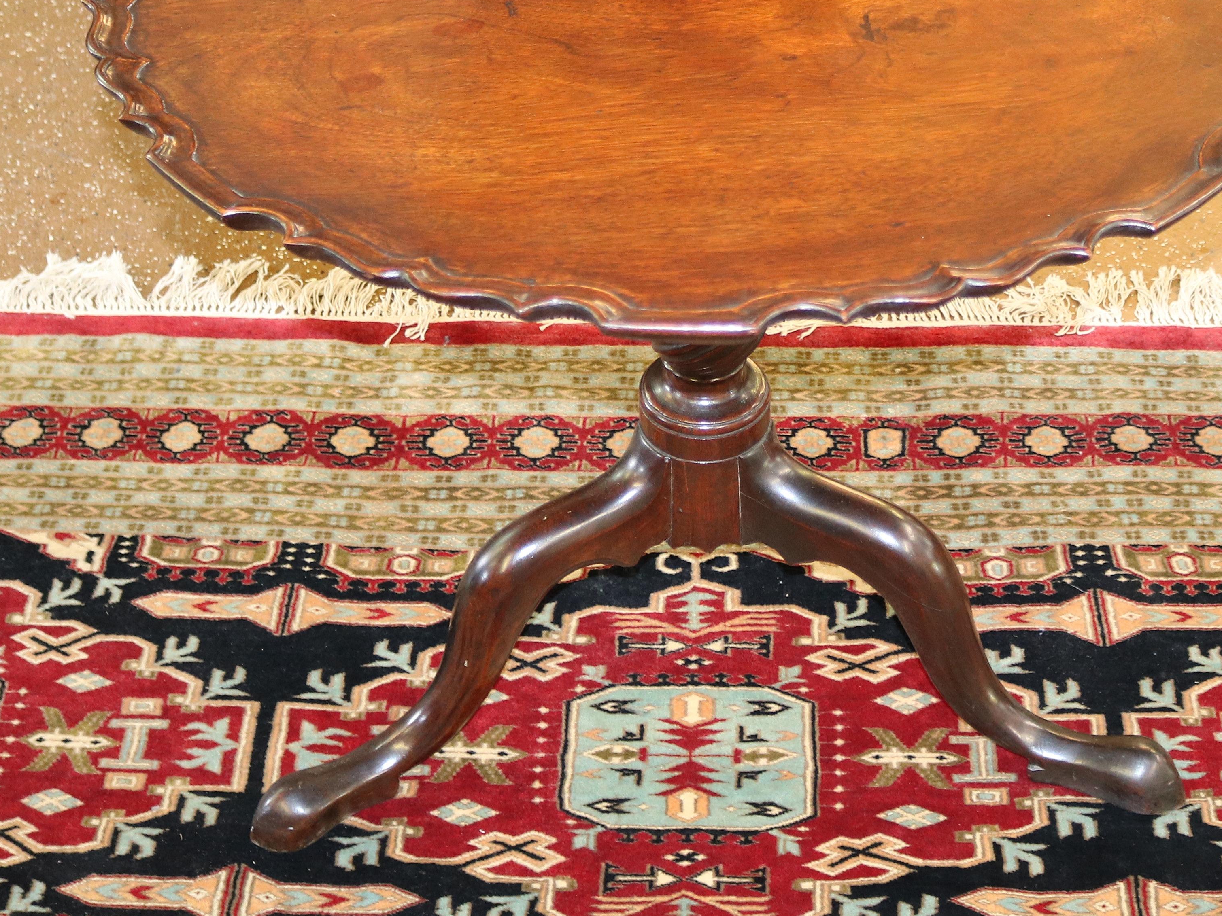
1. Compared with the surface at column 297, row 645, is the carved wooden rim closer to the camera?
yep
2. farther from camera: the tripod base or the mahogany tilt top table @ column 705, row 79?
tripod base
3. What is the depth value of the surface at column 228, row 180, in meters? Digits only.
1.8
